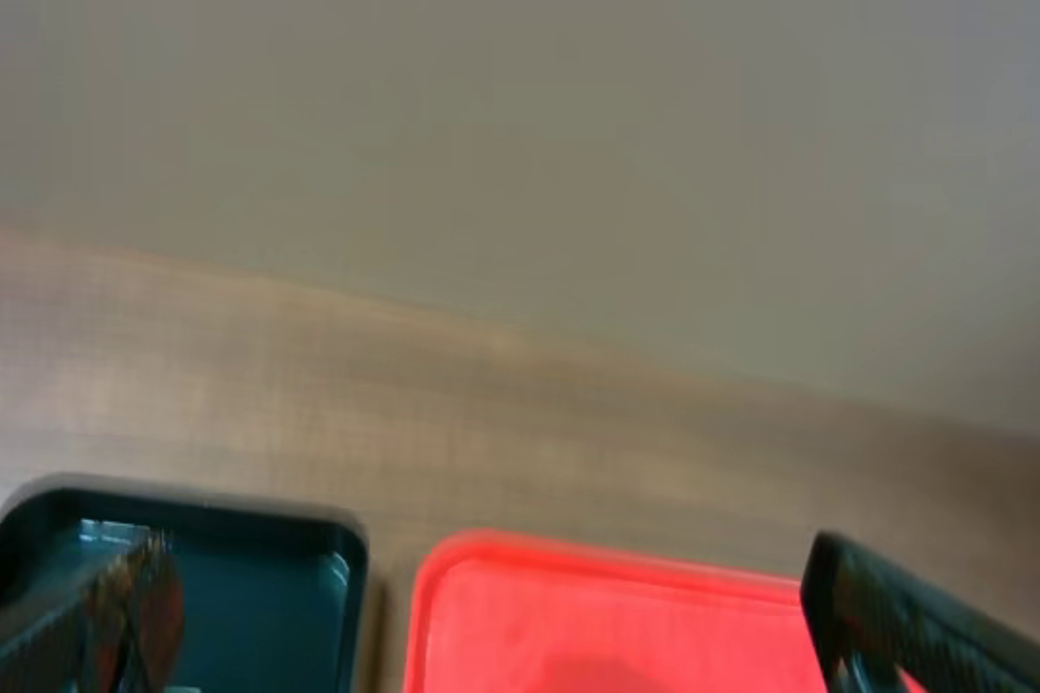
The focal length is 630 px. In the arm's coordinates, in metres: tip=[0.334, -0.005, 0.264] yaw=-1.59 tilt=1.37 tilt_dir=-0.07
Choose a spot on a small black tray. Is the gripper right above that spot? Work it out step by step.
Small black tray: pixel (272, 559)
Where the gripper would land: below the image
Gap right in the image ≈ -0.063 m
Gap up in the image ≈ 0.159 m
Image right, in the arm's axes = (cos(yaw), sin(yaw)) = (cos(-1.59), sin(-1.59)) = (-0.019, -1.000)
Image up, in the arm's axes = (-sin(yaw), cos(yaw)) = (1.000, -0.019)
Move = gap right * image right + gap up * image up = -0.063 * (-0.019, -1.000) + 0.159 * (1.000, -0.019) = (0.160, 0.060) m
New position = tip + move = (0.334, -0.005) + (0.160, 0.060) = (0.494, 0.055) m
Length of the move = sqrt(0.160^2 + 0.060^2) = 0.171 m
Lined up (within 0.02 m)? 0.171 >= 0.02, so no
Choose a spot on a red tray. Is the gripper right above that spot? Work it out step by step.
Red tray: pixel (546, 616)
Where the gripper would land: below the image
Gap right in the image ≈ 0.107 m
Gap up in the image ≈ 0.150 m
Image right, in the arm's axes = (cos(yaw), sin(yaw)) = (cos(-1.59), sin(-1.59)) = (-0.019, -1.000)
Image up, in the arm's axes = (-sin(yaw), cos(yaw)) = (1.000, -0.019)
Move = gap right * image right + gap up * image up = 0.107 * (-0.019, -1.000) + 0.150 * (1.000, -0.019) = (0.148, -0.110) m
New position = tip + move = (0.334, -0.005) + (0.148, -0.110) = (0.482, -0.115) m
Length of the move = sqrt(0.148^2 + (-0.110)^2) = 0.184 m
Lined up (within 0.02 m)? 0.184 >= 0.02, so no
